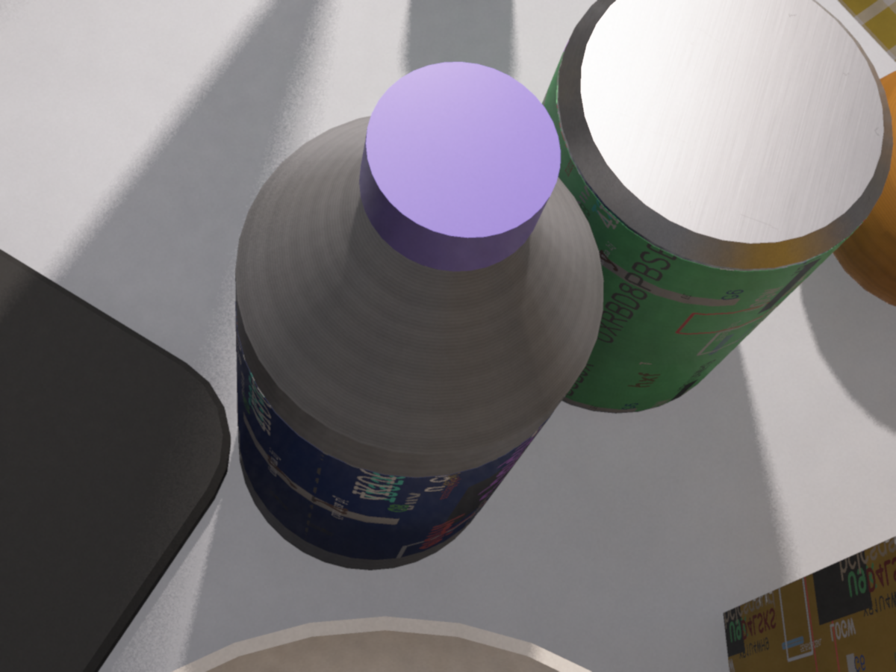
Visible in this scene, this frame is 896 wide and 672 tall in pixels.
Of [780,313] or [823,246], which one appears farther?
[780,313]

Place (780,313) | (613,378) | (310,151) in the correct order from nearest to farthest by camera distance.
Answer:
(310,151) → (613,378) → (780,313)

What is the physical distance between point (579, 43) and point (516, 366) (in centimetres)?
8.4

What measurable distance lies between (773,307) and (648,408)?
2.58 inches

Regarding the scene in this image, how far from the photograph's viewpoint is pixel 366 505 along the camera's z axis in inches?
10.94

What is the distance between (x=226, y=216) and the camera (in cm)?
37.4

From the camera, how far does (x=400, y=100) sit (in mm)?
204

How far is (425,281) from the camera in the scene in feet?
0.709

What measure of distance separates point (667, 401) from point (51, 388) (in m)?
0.164

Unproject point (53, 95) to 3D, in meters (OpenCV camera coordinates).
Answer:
(-0.112, -0.068, 0.379)

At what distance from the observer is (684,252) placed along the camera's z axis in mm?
270

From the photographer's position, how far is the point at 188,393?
34.5 centimetres

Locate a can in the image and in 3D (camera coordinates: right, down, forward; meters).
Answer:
(708, 174), at (0.053, -0.033, 0.273)

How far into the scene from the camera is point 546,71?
405 mm

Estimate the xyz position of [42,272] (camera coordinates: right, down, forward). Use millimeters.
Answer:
(-110, -17, 361)

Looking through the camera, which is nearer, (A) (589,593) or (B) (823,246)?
(B) (823,246)

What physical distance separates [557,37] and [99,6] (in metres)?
0.137

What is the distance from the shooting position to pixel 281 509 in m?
0.318
